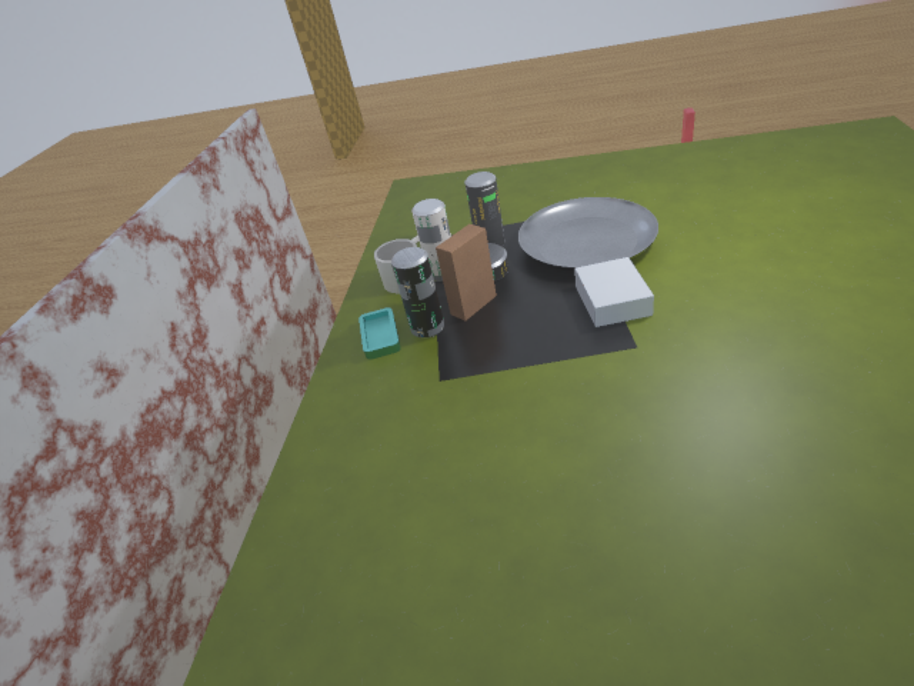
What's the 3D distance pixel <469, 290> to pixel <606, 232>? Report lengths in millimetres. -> Approx. 306 millimeters.
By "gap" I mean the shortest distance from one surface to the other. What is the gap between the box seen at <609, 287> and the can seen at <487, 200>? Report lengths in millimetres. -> Approx. 182 millimeters.
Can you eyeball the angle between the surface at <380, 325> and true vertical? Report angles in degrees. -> Approx. 89 degrees.
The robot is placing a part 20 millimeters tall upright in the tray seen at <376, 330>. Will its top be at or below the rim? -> Nope.
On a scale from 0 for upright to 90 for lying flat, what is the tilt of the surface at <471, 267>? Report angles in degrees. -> Approx. 0 degrees.
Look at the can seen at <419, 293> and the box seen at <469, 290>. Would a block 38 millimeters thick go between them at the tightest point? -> Nope.
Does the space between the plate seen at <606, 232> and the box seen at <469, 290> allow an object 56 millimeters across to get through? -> Yep.
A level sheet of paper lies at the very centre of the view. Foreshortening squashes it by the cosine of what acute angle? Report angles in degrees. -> Approx. 51 degrees.
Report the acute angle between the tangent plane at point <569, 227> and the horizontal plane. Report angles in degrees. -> Approx. 1 degree.
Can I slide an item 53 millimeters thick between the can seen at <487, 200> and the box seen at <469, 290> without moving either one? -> Yep.
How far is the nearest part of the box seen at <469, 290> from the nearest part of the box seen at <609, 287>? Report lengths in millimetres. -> Approx. 127 millimeters.
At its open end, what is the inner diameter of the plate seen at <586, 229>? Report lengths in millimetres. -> Approx. 232 millimeters.
